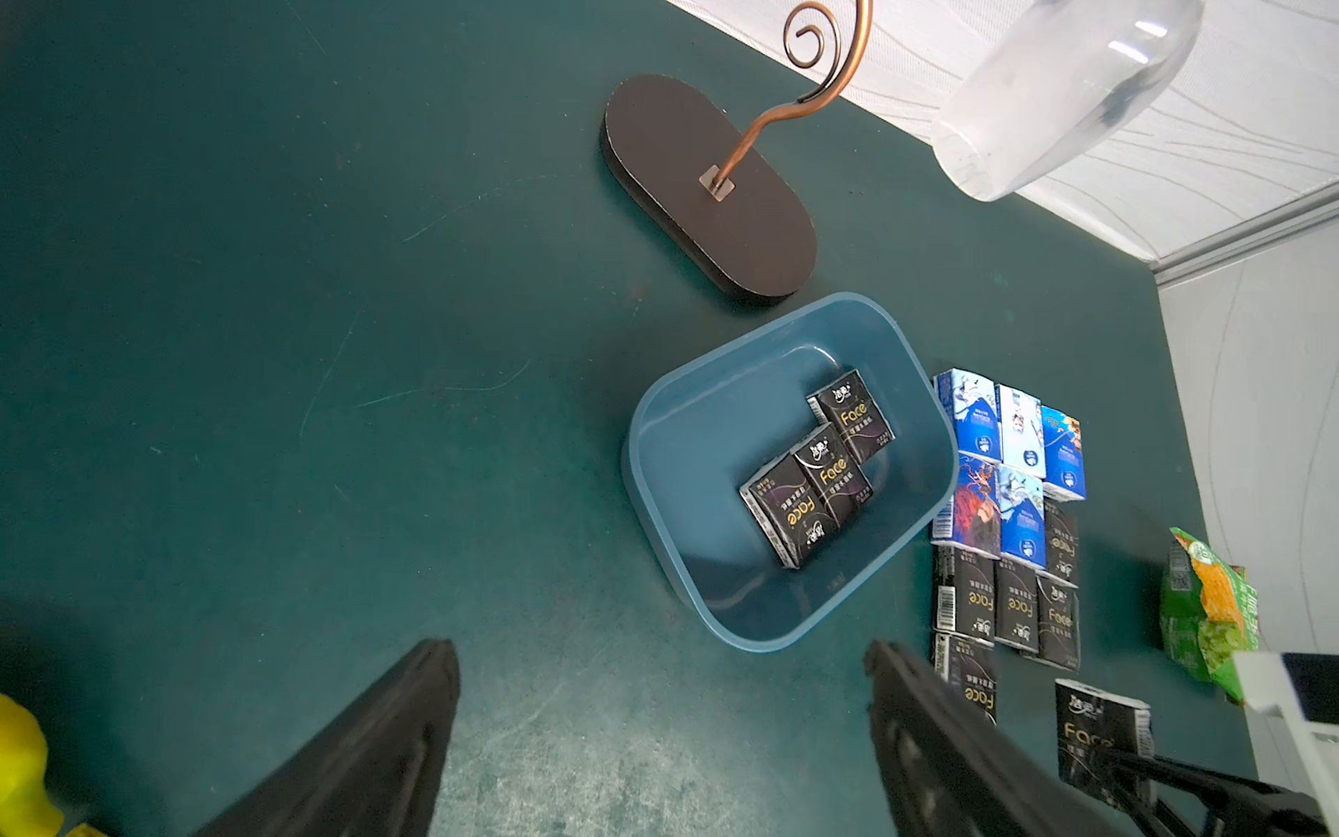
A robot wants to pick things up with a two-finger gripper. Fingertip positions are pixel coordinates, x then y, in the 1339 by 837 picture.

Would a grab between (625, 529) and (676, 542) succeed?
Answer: No

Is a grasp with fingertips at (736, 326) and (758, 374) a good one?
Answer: Yes

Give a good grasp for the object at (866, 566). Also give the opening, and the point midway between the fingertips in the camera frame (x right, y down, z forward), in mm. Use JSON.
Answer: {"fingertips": [[729, 324], [774, 371]], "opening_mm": 48, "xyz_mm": [66, -42, 352]}

